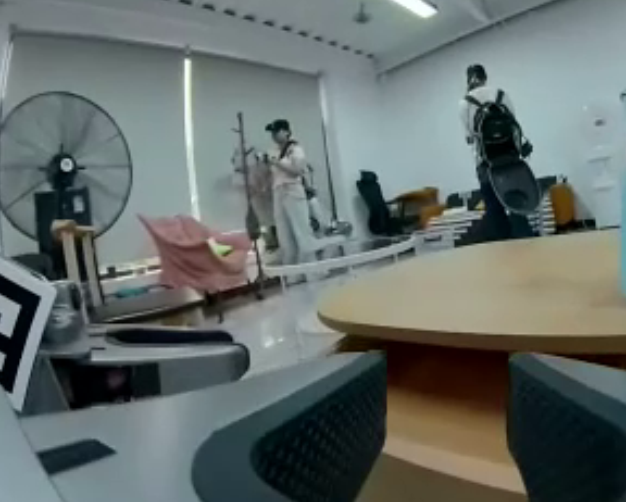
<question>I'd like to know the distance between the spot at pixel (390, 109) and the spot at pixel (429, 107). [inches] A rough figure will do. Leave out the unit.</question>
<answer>26</answer>
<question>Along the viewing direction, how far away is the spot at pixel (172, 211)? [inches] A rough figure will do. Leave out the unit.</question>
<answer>126</answer>
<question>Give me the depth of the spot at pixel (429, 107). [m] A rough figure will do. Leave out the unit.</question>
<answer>3.77</answer>
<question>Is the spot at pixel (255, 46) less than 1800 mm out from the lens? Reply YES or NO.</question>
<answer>NO</answer>
